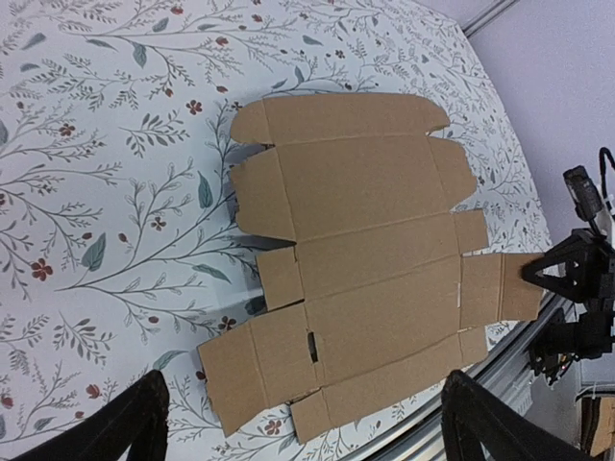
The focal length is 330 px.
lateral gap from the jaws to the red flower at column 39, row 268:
21.2 centimetres left
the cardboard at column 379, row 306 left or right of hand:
right
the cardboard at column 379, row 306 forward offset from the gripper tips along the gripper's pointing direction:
17.4 centimetres
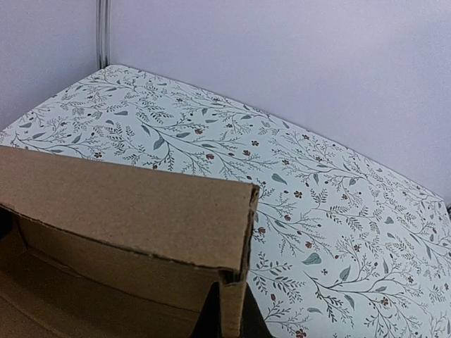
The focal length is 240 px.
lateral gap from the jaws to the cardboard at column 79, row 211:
5.0 centimetres left
